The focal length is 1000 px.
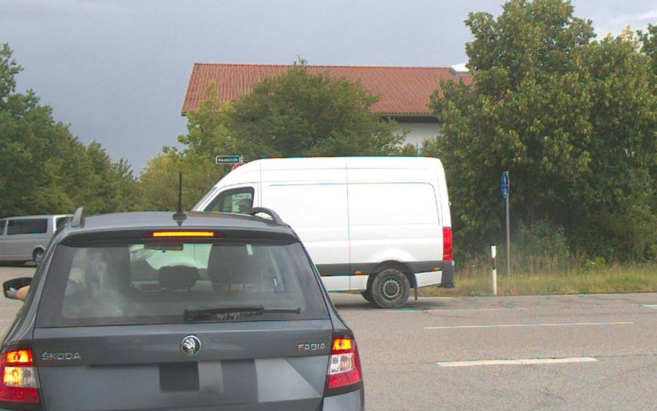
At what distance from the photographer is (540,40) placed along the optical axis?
30.6 m

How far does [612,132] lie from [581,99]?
243 centimetres

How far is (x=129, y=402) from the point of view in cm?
388

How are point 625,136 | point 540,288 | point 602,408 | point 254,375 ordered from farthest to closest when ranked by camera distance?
point 625,136
point 540,288
point 602,408
point 254,375

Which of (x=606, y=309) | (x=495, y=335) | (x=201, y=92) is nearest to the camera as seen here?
(x=495, y=335)

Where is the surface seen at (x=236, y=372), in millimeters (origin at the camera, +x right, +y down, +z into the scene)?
(-364, 635, 4048)

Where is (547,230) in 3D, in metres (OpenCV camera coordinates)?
(6.66, 0.73, 30.05)

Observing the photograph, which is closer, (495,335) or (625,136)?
(495,335)

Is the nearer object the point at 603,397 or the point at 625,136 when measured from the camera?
the point at 603,397

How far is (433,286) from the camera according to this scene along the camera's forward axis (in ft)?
58.4

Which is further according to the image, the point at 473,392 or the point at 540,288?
the point at 540,288

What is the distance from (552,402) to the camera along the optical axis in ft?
25.6

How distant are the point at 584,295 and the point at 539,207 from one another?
40.1 ft

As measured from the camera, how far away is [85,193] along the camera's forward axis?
68.8 m

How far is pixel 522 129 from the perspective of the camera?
94.4 feet

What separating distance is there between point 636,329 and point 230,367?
10035 millimetres

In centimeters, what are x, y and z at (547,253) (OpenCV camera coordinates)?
(658, 139, 2965)

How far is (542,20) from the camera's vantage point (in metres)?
30.8

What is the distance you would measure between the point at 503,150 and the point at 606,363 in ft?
63.8

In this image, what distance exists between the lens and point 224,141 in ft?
131

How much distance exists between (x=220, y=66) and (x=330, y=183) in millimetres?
41718

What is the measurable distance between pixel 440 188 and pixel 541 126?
1131 cm

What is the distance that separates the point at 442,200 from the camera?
18.0 metres
